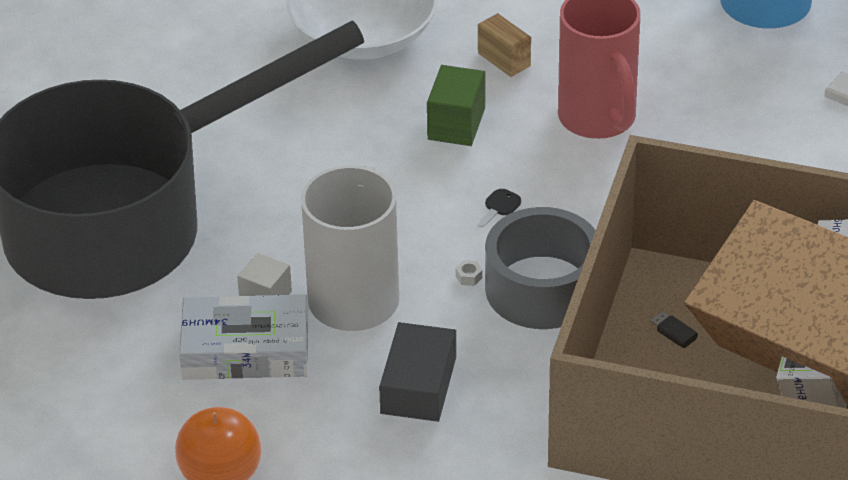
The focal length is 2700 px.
the bowl located at [372, 17] distance from viewpoint - 247cm
distance from camera to the nut located at [470, 268] - 223cm
the block located at [264, 277] distance from viewpoint - 219cm
the surface at [299, 109] to the surface at [577, 458] depth separation - 33cm
the surface at [631, 232] camera distance - 223cm
